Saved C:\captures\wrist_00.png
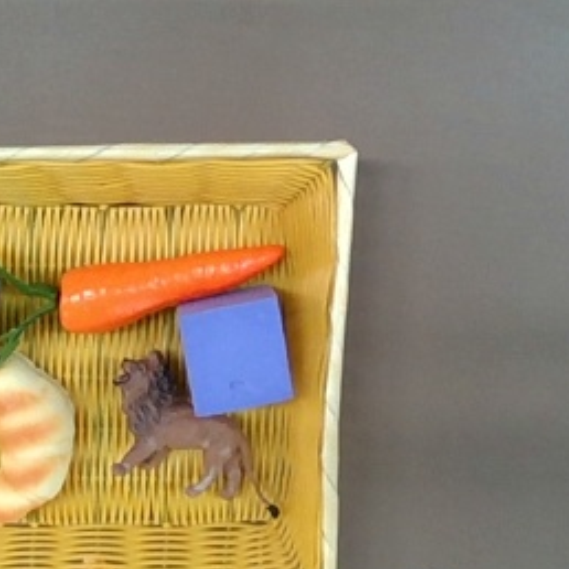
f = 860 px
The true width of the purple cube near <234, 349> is 61 mm.
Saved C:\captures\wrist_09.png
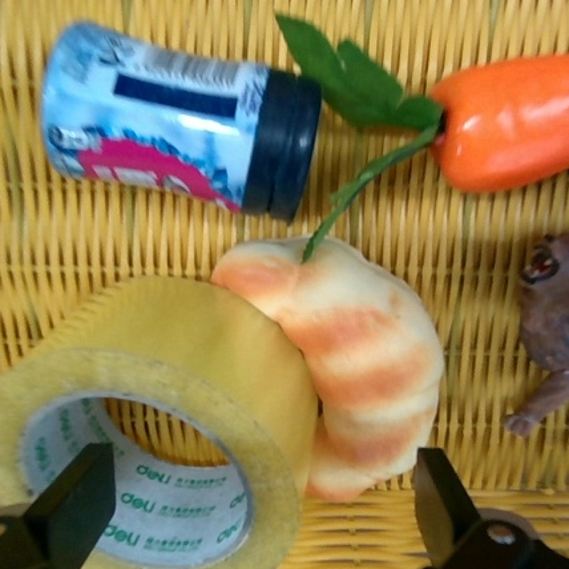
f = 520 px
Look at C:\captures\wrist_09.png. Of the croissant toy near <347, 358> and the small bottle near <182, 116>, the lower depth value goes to the small bottle.
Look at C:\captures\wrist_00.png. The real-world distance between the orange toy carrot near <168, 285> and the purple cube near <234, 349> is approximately 60 mm.
